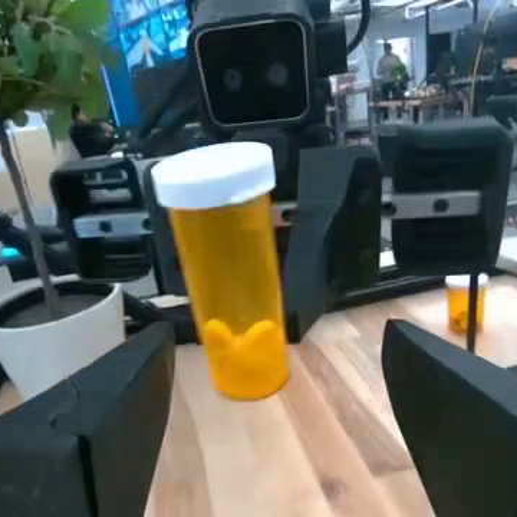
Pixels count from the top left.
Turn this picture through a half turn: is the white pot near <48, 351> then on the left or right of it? right
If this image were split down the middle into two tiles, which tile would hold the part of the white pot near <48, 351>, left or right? left
